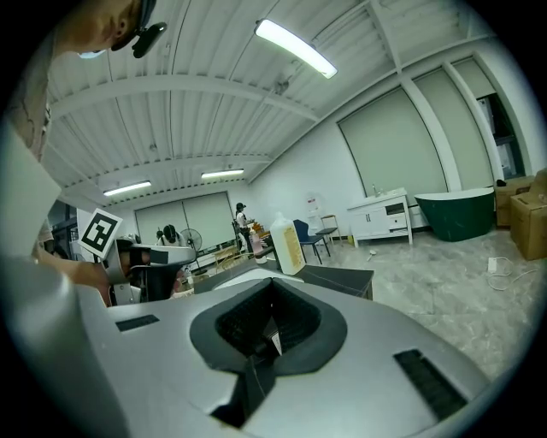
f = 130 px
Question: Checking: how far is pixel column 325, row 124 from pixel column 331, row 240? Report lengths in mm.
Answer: 2725mm

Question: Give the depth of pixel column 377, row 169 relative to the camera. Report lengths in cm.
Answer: 200cm

